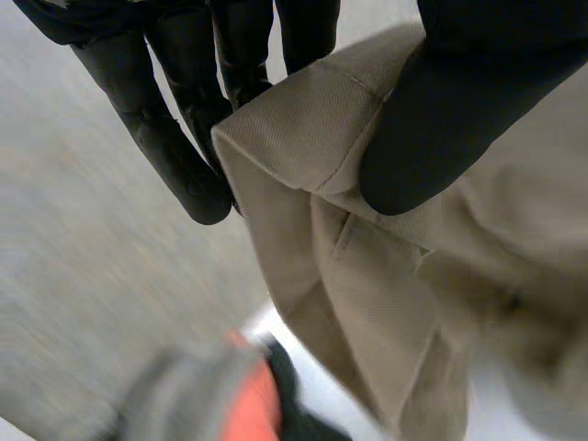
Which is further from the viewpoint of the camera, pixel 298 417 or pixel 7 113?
pixel 7 113

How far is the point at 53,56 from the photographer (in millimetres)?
513

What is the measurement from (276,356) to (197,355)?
0.09 meters

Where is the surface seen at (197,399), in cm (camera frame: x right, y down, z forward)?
(-9.3, 16.9, 34.4)

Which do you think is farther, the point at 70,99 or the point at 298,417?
the point at 70,99

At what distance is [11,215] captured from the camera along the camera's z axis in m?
0.51

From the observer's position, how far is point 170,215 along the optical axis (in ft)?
1.93

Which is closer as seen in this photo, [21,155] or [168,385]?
[168,385]

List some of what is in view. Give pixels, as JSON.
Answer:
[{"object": "beige twill garment", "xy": [367, 277]}]

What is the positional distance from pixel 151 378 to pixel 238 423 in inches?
5.62

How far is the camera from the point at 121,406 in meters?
0.38

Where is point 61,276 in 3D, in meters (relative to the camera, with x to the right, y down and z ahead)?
(-0.353, 0.079, 0.539)

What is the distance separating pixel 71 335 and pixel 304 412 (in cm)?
40.5

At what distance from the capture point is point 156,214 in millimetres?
580

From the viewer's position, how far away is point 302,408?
0.36 metres

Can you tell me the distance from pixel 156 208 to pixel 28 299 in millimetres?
225

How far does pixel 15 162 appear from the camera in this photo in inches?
19.96

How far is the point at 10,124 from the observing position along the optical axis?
0.50m
